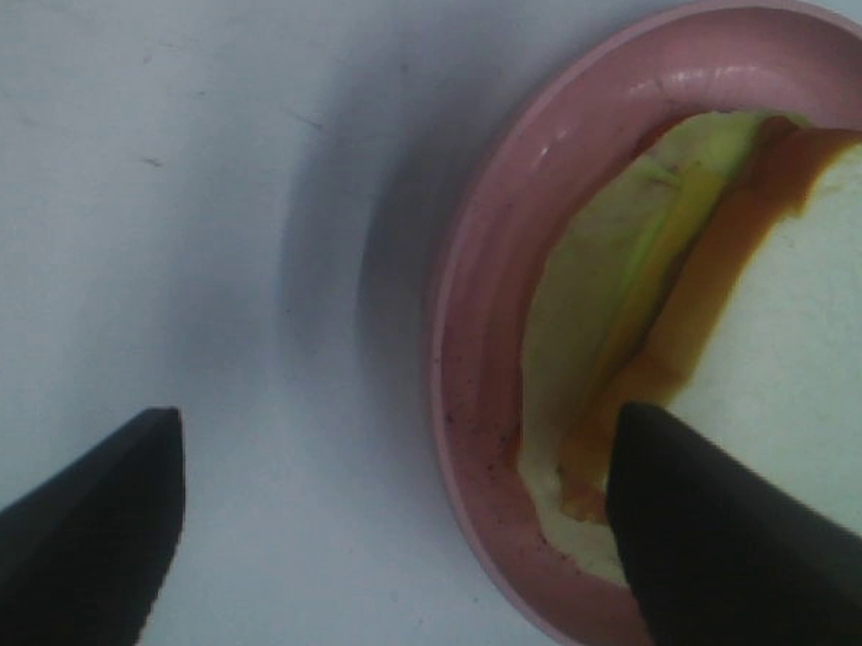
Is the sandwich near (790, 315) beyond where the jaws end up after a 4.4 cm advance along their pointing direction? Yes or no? Yes.
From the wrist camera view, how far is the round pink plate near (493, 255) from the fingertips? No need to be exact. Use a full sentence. The gap between the jaw tips and the round pink plate near (493, 255) is about 10 cm.
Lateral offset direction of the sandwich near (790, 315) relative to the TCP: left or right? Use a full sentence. In the photo, the sandwich near (790, 315) is found to the right of the gripper.
